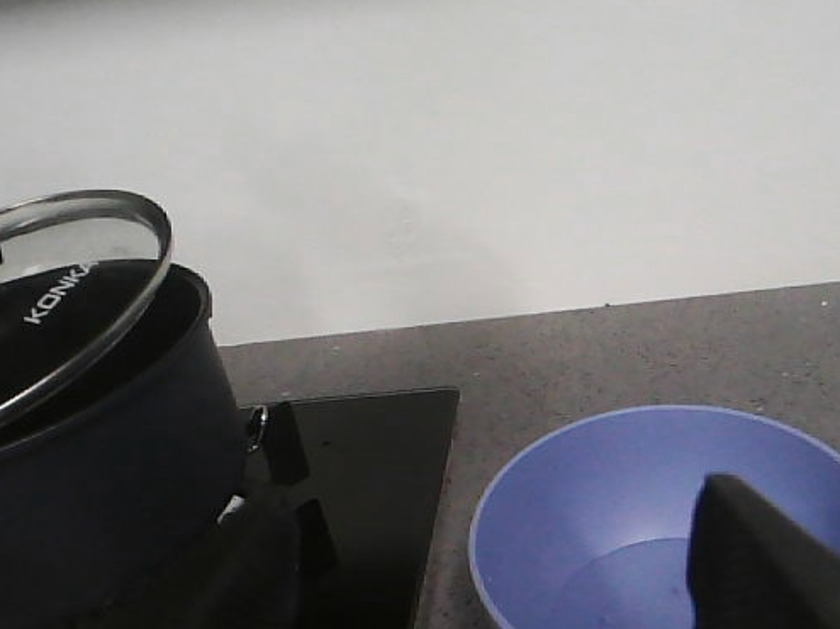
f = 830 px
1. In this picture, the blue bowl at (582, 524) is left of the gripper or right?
Easy: right.
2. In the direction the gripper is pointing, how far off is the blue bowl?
Roughly 22.0 cm.
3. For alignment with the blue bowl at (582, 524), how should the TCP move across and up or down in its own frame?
Shift 4.0 cm right and 15.1 cm down.
